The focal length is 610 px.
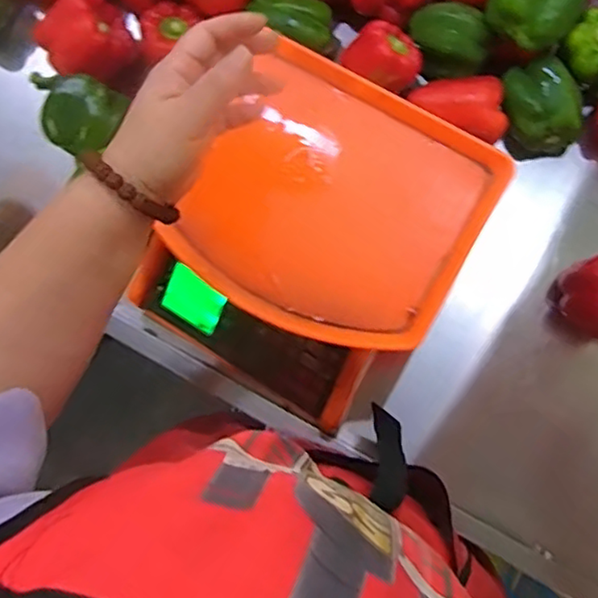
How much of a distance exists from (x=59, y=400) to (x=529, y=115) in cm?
47.4

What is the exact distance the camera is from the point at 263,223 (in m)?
0.52

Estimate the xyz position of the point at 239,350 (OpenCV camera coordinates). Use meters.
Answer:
(-0.052, 0.043, 0.589)

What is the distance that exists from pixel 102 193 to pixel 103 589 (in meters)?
0.23

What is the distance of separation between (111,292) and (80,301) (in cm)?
2.2

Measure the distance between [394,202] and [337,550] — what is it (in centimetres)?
32.0

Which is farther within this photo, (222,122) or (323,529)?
(222,122)

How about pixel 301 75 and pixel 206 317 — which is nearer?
pixel 301 75

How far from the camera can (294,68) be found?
0.51 metres

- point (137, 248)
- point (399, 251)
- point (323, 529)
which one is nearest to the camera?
point (323, 529)

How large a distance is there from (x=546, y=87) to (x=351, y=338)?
1.038 ft

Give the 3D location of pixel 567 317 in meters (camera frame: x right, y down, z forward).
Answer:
(0.255, 0.016, 0.567)

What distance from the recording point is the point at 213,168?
1.677ft

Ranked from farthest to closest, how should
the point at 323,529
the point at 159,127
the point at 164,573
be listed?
1. the point at 159,127
2. the point at 323,529
3. the point at 164,573

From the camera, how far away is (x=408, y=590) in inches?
11.40

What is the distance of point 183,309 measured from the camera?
59.8 centimetres

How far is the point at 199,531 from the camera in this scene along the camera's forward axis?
0.834 feet

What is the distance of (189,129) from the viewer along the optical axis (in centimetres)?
37.2

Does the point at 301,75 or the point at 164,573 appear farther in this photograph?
the point at 301,75

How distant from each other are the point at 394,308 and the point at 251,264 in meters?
0.12

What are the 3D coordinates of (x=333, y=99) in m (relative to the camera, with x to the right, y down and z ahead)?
(0.030, -0.179, 0.524)

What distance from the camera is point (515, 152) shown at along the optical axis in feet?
2.20

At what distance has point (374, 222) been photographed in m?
0.52
